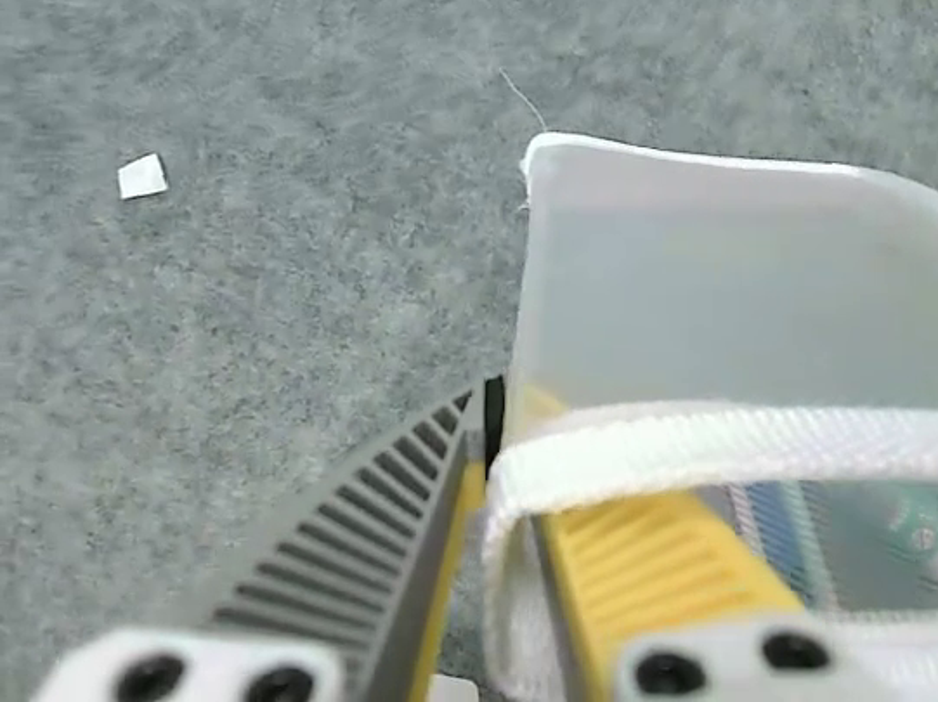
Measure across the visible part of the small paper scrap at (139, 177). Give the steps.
Physical size ≈ 1.5 cm
Opposite edges: (118, 183), (164, 171)
Size in the image = √((164 − 118)² + (183 − 171)²) = 48 px
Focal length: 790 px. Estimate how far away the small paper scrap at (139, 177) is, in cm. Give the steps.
Distance = focal length × physical size ÷ size in the image = 790 × 1.5 ÷ 48 = 24.7 cm
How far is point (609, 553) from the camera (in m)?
0.091
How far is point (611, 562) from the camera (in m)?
0.090
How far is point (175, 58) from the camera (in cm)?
26.0
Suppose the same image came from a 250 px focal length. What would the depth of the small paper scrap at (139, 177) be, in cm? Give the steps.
Distance = focal length × physical size ÷ size in the image = 250 × 1.5 ÷ 48 = 7.8 cm
